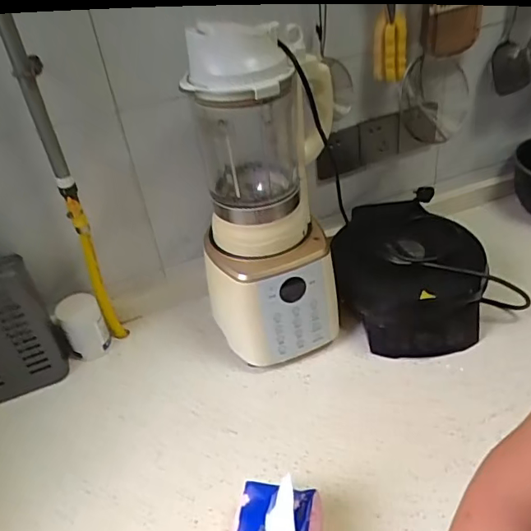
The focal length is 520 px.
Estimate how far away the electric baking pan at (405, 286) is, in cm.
92.0
